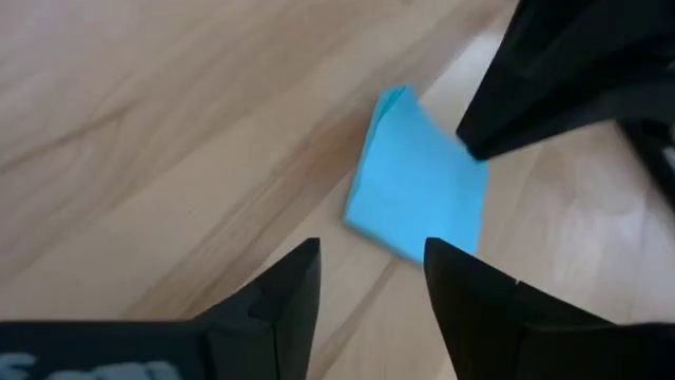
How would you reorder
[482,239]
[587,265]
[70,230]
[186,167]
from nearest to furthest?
[70,230] < [186,167] < [482,239] < [587,265]

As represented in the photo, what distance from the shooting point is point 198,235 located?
0.116 metres

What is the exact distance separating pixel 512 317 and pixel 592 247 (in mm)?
250

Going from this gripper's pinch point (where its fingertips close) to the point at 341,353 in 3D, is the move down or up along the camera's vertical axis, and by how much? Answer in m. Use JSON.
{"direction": "down", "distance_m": 0.044}

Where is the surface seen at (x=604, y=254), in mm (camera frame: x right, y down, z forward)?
(204, 49, 261)

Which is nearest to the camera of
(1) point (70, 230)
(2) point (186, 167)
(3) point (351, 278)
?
(1) point (70, 230)

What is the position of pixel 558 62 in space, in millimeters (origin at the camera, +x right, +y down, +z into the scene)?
(80, -47, 124)

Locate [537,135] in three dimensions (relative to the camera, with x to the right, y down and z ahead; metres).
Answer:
(0.082, -0.023, 0.140)

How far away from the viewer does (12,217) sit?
3.67 inches

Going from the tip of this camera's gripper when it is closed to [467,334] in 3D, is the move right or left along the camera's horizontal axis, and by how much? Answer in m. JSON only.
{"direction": "right", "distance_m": 0.019}

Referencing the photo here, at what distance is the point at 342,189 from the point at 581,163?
23.8 cm

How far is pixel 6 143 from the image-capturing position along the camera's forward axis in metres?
0.097

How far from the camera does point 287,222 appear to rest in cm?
13.4

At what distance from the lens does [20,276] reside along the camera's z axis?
0.091 m

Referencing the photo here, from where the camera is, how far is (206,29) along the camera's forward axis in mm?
138

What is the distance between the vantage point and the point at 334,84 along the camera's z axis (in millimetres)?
165

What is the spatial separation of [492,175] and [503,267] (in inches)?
2.19

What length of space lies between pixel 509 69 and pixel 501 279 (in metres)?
0.092

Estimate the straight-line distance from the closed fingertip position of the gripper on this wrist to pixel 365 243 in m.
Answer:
0.042

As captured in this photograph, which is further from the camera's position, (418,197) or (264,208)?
(418,197)

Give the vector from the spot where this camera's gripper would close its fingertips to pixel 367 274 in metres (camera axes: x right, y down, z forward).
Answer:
(0.002, 0.017, 0.038)

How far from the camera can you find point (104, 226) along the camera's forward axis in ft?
0.340

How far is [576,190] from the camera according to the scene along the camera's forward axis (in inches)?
10.34

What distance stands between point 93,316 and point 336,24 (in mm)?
161

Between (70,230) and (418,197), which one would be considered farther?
(418,197)

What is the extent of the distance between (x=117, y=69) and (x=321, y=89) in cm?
8.1
